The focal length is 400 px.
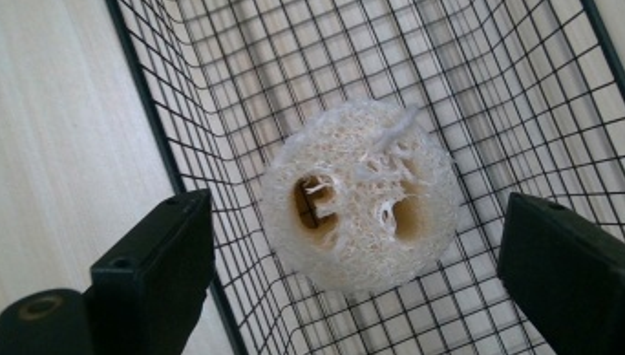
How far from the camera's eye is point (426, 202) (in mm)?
120

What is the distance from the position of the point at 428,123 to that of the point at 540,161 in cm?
5.9

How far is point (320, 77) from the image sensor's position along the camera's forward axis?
208mm

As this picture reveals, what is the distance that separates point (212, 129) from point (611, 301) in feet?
0.602

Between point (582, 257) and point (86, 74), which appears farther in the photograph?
point (86, 74)

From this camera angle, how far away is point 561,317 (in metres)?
0.076

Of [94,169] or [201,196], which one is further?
[94,169]

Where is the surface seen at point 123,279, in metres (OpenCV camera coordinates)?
(-0.030, 0.016, 0.063)

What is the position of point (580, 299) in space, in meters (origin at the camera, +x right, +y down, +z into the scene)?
(0.049, 0.022, 0.071)

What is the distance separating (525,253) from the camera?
0.288 ft

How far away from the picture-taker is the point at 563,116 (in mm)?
199

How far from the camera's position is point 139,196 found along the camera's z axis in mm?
209

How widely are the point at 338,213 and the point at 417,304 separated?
0.101 metres

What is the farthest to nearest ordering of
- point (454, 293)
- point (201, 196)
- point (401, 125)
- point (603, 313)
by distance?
point (454, 293), point (401, 125), point (201, 196), point (603, 313)

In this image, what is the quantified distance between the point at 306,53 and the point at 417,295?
13.7cm

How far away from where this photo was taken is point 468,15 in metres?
0.205

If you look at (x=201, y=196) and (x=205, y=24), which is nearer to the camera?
(x=201, y=196)

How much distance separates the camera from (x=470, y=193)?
20.0cm

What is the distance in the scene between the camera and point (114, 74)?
0.214 meters

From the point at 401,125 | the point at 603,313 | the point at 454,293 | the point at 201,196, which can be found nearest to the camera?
the point at 603,313

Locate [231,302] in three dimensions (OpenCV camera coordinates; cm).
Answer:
(-4.2, 6.4, 20.3)

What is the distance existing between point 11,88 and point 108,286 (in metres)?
0.211

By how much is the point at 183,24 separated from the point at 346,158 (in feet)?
0.473
